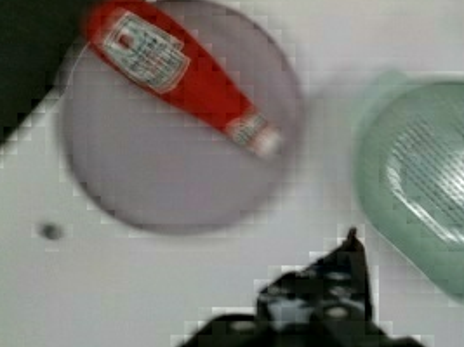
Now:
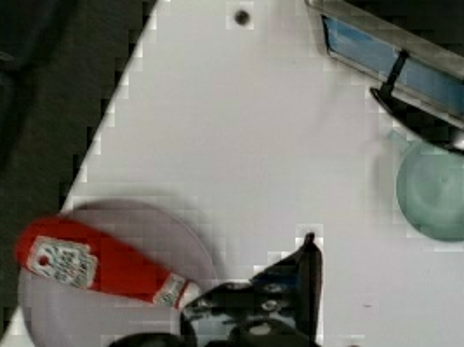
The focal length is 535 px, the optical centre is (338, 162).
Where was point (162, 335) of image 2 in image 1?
on the gripper
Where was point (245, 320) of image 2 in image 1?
on the gripper
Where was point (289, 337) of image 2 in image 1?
on the gripper
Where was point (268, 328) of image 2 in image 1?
on the gripper
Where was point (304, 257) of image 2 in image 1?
on the gripper
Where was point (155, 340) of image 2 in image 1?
on the gripper
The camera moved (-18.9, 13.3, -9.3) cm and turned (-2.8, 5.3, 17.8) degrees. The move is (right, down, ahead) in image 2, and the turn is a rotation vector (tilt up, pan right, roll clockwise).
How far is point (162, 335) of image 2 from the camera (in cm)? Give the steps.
Same point in image 1: it moves with the camera, so can't triangulate
Estimated depth ~ 9.9 cm
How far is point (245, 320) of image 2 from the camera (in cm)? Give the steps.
Same point in image 1: it moves with the camera, so can't triangulate
Estimated depth ~ 11.1 cm
